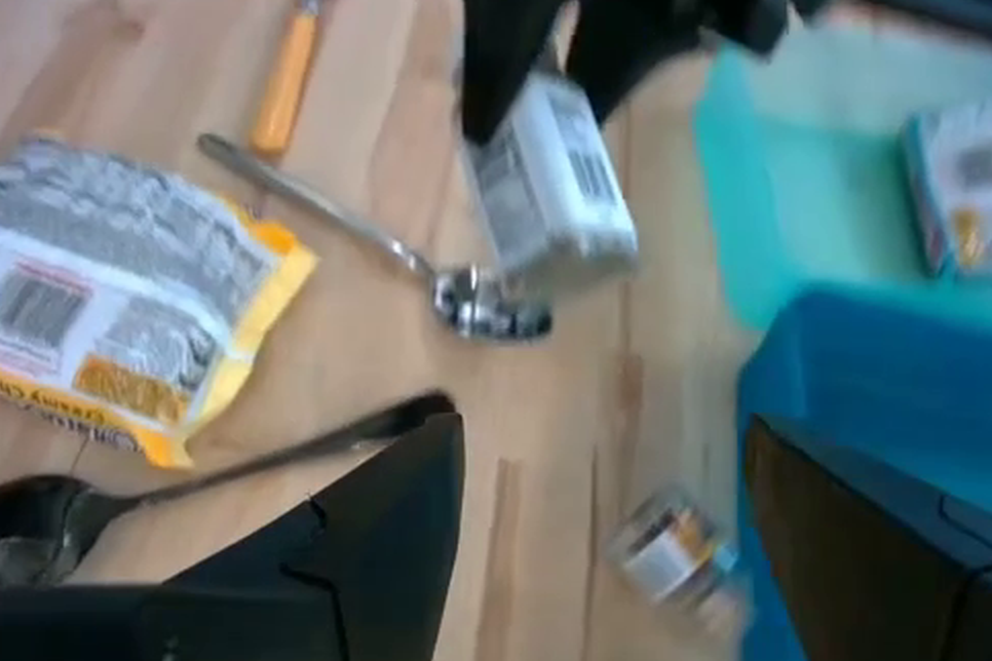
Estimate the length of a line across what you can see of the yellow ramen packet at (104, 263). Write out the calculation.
Real size ≈ 10.5 cm
Endpoints: (44, 415), (143, 167)
Apparent size = √((143 - 44)² + (415 - 167)²) = 267 px
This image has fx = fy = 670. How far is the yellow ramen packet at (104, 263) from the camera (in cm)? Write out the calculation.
Depth = focal length · real size / apparent size = 670 · 10.5 / 267 = 26.3 cm
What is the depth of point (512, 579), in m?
0.278
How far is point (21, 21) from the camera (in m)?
0.344
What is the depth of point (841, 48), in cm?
50.6
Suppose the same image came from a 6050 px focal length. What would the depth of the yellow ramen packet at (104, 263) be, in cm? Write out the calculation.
Depth = focal length · real size / apparent size = 6050 · 10.5 / 267 = 237.9 cm
